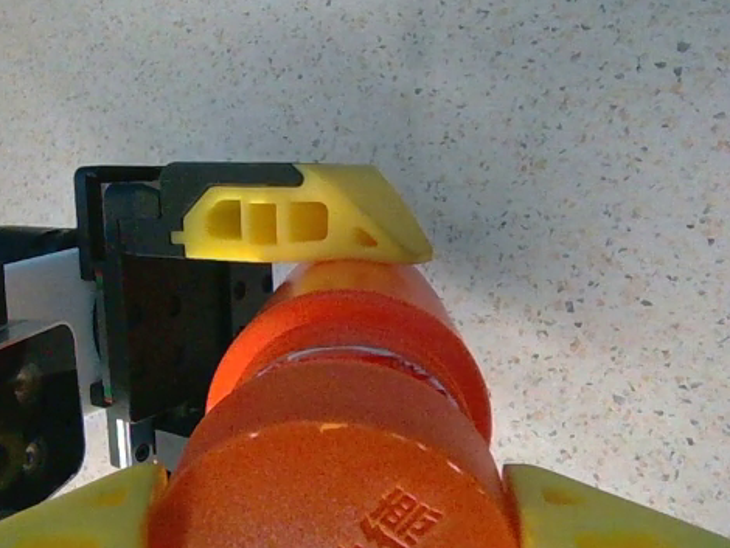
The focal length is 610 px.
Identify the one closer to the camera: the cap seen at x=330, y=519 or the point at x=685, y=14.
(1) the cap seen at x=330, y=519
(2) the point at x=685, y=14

(1)

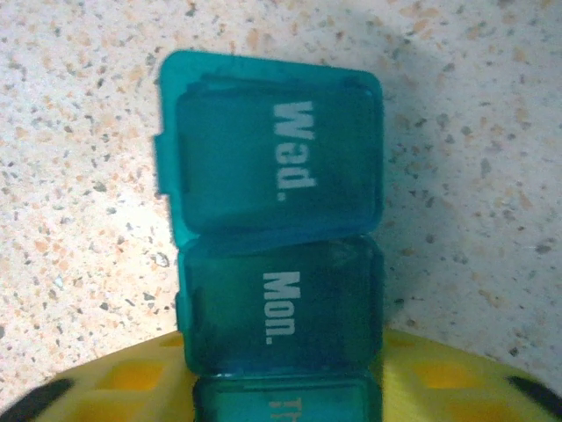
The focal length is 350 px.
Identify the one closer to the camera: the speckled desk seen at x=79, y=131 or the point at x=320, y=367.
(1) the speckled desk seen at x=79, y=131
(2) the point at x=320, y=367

(2)

